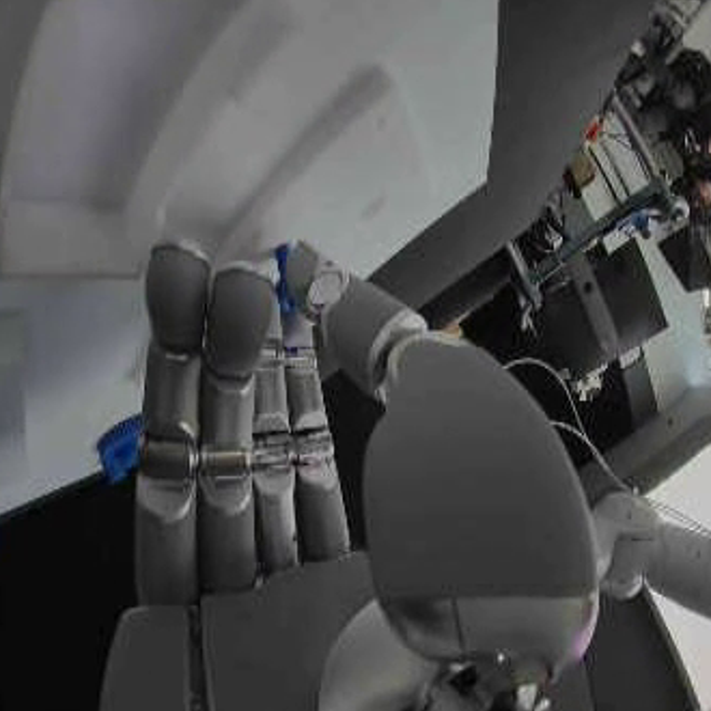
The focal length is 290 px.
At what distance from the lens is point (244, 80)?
0.061 meters

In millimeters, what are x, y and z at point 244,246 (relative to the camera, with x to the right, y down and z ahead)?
(-48, -39, 118)

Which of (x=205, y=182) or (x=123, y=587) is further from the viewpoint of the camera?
(x=123, y=587)

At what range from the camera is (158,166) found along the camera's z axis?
2.53 inches

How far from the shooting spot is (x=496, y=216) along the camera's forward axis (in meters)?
0.340

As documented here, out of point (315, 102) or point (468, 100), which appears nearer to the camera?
point (315, 102)

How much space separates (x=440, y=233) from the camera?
28.5 cm

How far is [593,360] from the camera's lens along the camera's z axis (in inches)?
36.57

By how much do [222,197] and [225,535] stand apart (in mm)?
90

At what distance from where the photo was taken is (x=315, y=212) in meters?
0.127

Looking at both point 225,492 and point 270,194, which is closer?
point 225,492

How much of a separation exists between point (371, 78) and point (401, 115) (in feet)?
0.087

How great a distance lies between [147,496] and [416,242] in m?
0.267

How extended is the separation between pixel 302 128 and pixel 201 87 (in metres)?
0.038

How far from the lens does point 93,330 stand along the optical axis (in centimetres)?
9.3

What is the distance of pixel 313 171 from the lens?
0.104 meters

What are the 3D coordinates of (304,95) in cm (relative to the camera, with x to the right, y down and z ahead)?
(-1.5, -6.4, 7.6)

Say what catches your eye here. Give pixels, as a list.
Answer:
- board (98,132)
